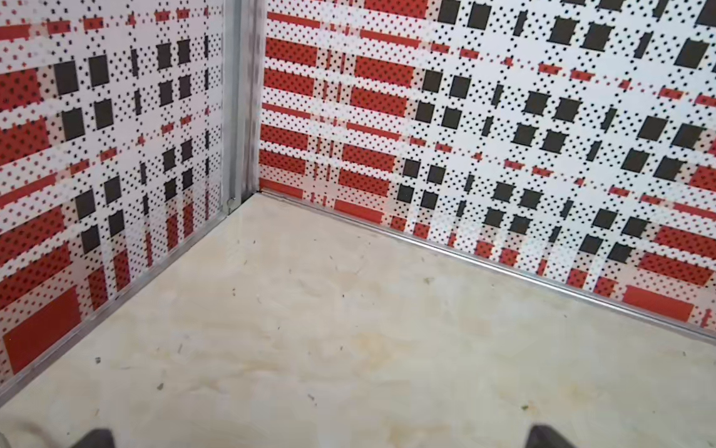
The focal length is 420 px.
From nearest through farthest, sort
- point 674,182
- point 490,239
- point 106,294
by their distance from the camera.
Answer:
1. point 106,294
2. point 674,182
3. point 490,239

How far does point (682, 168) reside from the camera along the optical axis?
463 millimetres

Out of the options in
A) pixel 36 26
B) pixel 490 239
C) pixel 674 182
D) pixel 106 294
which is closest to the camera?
pixel 36 26

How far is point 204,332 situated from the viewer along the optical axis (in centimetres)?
34.0

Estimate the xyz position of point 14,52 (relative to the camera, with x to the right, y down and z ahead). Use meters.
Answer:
(-0.226, -0.105, 0.250)

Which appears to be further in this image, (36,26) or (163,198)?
(163,198)

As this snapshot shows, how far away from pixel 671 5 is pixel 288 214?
42.2cm

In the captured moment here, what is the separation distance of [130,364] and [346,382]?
16.3 cm

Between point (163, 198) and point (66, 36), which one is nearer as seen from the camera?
point (66, 36)

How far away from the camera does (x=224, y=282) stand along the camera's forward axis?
396mm

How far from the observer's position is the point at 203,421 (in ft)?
0.91

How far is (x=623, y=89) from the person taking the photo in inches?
17.45

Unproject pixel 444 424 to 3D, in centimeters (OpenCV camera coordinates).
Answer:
(6.0, 13.5, 31.6)

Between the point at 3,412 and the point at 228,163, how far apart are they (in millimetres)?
344

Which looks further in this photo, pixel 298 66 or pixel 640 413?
pixel 298 66

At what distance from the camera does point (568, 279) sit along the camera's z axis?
545mm

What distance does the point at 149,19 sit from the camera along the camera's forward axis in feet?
1.15

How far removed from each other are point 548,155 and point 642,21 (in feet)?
0.46

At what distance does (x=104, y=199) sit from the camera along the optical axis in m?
0.36

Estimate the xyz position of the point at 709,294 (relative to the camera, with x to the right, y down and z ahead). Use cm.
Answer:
(38.2, 7.2, 51.0)

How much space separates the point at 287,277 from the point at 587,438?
27.0cm

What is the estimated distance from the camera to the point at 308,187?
579mm

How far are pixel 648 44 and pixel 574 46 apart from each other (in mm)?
61
